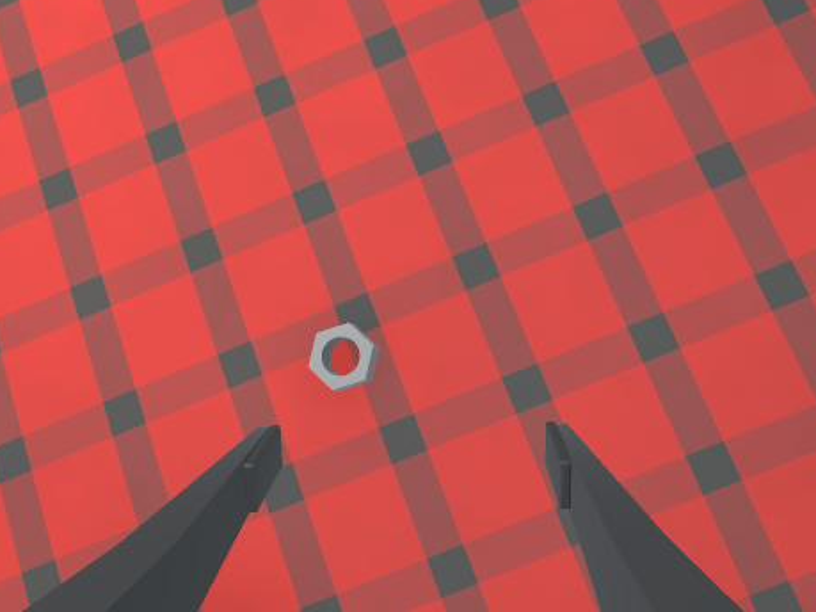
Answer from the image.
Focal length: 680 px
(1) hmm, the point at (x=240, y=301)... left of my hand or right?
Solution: left
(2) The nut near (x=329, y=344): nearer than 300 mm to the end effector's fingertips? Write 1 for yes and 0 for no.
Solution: 1
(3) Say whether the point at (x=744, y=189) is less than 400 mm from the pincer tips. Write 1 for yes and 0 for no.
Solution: 1
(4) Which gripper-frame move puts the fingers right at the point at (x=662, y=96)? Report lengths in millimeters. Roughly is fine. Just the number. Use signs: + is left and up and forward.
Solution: (-105, +99, +158)
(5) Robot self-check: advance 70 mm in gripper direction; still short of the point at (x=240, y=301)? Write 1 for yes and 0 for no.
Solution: 1
